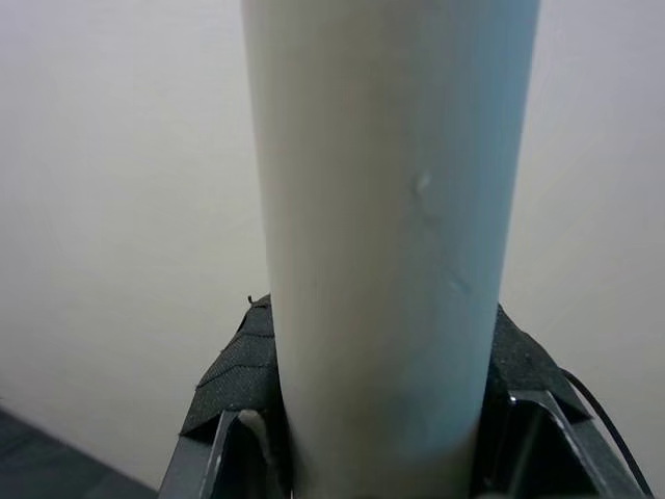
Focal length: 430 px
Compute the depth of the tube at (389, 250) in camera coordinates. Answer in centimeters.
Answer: 5.4cm
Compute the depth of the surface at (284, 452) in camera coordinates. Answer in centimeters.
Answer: 6.8cm
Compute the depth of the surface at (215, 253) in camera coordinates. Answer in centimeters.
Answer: 41.4cm
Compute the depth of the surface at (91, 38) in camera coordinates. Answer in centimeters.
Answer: 38.1cm
